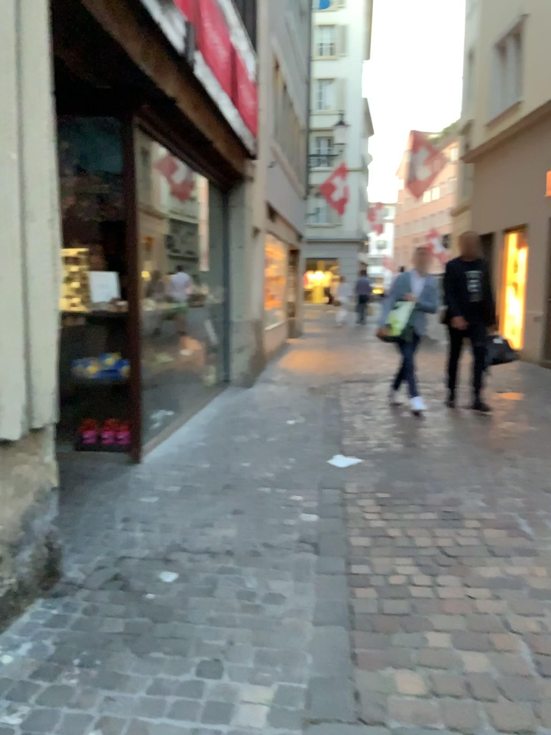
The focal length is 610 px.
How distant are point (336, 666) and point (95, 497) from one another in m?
1.98

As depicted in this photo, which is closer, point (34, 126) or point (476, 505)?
point (34, 126)

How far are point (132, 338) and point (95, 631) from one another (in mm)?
2721

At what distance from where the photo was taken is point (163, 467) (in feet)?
13.6

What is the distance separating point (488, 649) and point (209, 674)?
3.09 feet

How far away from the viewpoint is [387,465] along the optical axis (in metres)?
4.29

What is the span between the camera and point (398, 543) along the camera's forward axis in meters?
2.98

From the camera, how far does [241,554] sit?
284cm

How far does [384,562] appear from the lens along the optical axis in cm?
277

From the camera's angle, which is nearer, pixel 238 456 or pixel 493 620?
pixel 493 620

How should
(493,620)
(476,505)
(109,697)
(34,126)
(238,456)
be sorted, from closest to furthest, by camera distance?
(109,697) → (34,126) → (493,620) → (476,505) → (238,456)

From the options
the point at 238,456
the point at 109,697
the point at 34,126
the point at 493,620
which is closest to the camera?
the point at 109,697

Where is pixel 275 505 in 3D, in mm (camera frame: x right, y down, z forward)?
(7, 830, 3498)

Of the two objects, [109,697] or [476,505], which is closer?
[109,697]

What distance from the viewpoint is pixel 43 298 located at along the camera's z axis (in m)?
2.19

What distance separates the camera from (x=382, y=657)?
2066mm

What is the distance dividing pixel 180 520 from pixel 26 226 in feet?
5.77

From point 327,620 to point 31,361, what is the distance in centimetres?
144

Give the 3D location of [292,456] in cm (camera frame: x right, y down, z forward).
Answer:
(13, 71, 450)

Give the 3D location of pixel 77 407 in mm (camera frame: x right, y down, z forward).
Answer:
(-1510, 370, 4715)

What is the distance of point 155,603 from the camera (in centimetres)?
237

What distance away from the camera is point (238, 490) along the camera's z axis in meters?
3.72

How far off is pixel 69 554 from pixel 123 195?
248 centimetres
